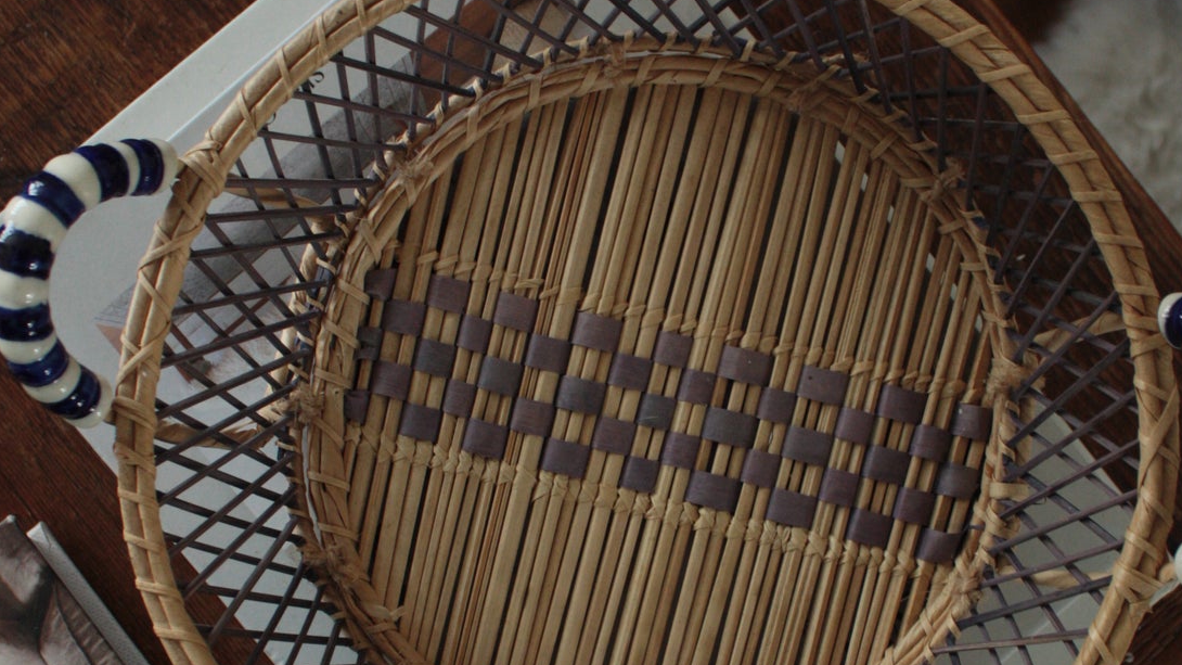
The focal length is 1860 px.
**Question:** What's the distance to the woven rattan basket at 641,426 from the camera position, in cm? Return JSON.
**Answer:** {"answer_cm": 58.1}

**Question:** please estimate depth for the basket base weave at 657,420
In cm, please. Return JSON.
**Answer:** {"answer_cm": 58.0}

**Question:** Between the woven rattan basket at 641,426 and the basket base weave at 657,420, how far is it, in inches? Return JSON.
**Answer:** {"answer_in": 0.2}

